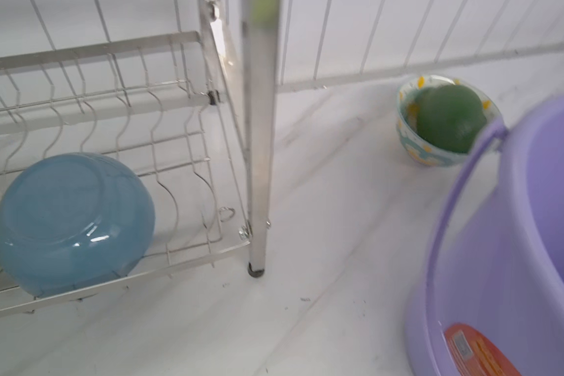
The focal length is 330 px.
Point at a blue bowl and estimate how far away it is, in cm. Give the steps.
Pixel: (73, 221)
Opposite edges: (55, 155), (88, 285)
Size in pixels = √((88 − 55)² + (285 − 155)²) = 134 px
Physical size ≈ 9.2 cm
Distance from the camera = focal length × physical size / size in pixels = 330 × 9.2 / 134 = 22.7 cm
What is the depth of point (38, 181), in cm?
22.9
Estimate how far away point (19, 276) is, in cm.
21.5
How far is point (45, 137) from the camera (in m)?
0.337
